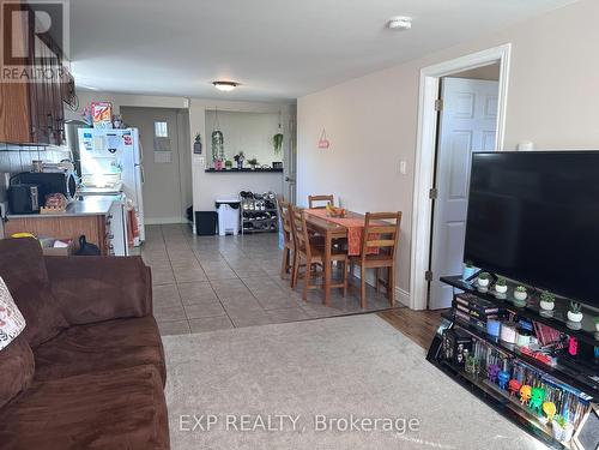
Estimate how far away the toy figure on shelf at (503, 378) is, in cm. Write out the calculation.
Opposite edges: (503, 370), (503, 389)
Physical size ≈ 10.7 cm
Size in the image = 389 − 370 = 19 px
Focal length ≈ 420 px
Depth = focal length × physical size ÷ size in the image = 420 × 10.7 ÷ 19 = 236.5 cm
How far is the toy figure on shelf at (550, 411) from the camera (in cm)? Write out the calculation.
Opposite edges: (549, 401), (549, 419)
Physical size ≈ 9.5 cm
Size in the image = 419 − 401 = 18 px
Depth = focal length × physical size ÷ size in the image = 420 × 9.5 ÷ 18 = 221.7 cm
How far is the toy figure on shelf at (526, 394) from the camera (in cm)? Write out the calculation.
Opposite edges: (525, 384), (525, 402)
Physical size ≈ 10.1 cm
Size in the image = 402 − 384 = 18 px
Depth = focal length × physical size ÷ size in the image = 420 × 10.1 ÷ 18 = 235.7 cm
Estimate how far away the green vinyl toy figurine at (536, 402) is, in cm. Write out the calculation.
Opposite edges: (540, 387), (534, 412)
Physical size ≈ 13.8 cm
Size in the image = √((540 − 534)² + (412 − 387)²) = 26 px
Depth = focal length × physical size ÷ size in the image = 420 × 13.8 ÷ 26 = 222.9 cm
